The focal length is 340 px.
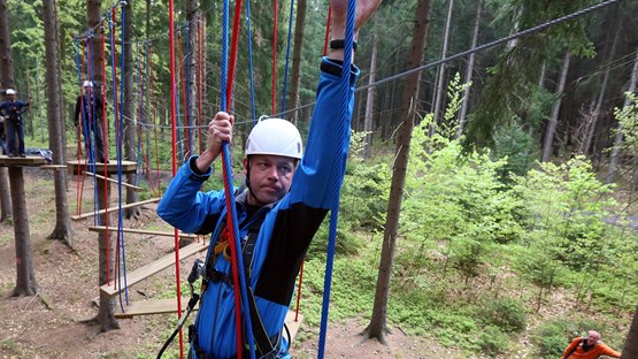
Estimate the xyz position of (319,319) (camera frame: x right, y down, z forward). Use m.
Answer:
(0.01, 2.21, 5.46)

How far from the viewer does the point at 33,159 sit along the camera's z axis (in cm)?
462

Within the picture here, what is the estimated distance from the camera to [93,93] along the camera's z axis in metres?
4.36

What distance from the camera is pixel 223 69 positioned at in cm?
105

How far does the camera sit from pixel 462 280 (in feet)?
22.8

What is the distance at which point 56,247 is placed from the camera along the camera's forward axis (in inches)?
283

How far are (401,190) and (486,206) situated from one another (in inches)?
117

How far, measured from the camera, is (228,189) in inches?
39.8

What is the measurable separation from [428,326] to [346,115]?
5574 millimetres

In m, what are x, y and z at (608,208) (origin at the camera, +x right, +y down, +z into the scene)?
(6.51, 0.66, 7.56)

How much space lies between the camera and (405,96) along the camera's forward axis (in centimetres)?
440

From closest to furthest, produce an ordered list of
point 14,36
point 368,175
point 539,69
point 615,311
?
point 539,69 → point 615,311 → point 368,175 → point 14,36

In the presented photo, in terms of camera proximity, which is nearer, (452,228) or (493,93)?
(493,93)

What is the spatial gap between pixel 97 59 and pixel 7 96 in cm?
220

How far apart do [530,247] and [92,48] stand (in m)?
8.04

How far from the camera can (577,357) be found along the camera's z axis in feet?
14.3

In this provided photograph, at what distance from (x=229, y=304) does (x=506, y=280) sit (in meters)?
7.37

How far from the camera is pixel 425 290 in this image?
6.42 meters

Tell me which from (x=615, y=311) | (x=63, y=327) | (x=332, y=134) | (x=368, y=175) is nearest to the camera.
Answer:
(x=332, y=134)

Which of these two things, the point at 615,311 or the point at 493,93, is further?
the point at 615,311

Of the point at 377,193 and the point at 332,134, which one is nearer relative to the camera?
the point at 332,134

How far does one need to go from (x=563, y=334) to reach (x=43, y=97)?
27737mm

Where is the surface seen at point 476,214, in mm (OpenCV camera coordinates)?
(3127, 695, 6730)
